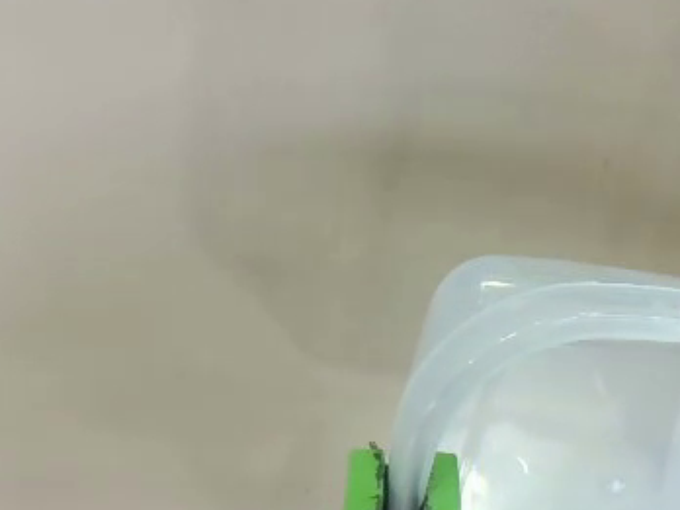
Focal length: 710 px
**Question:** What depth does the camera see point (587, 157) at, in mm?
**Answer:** Maybe 311 mm.

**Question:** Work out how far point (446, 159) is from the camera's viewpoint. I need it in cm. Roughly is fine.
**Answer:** 31 cm from the camera.

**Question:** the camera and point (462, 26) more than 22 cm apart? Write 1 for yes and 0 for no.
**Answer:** 1

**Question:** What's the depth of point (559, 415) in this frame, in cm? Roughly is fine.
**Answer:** Estimated at 32 cm.

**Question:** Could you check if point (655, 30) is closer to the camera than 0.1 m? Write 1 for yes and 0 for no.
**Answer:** 0

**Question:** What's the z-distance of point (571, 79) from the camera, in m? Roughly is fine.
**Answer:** Point (571, 79) sits about 0.30 m away.

